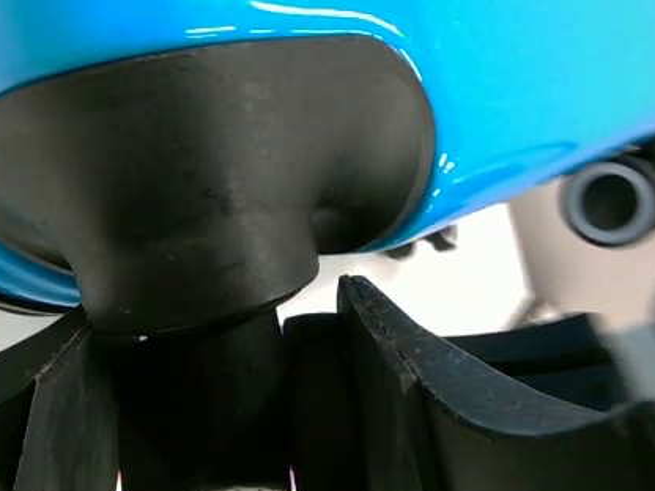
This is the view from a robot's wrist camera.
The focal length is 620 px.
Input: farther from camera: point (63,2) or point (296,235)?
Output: Point (296,235).
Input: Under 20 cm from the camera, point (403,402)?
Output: Yes.
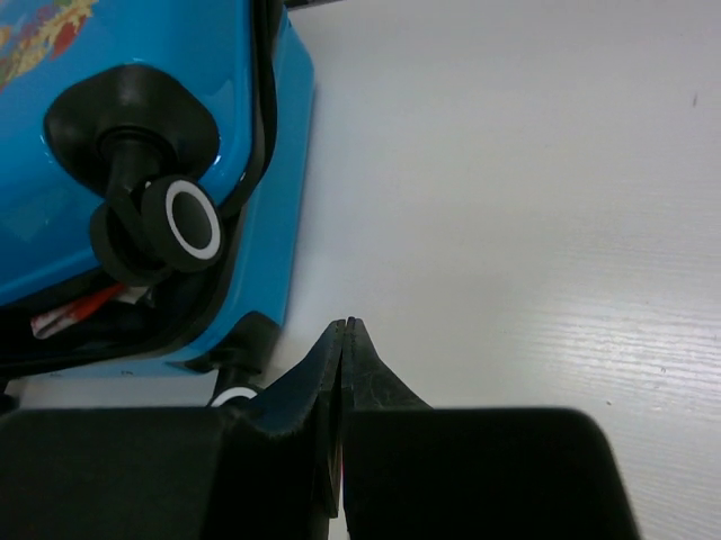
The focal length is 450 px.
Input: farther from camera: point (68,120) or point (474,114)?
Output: Point (474,114).
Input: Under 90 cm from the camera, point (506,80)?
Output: Yes.
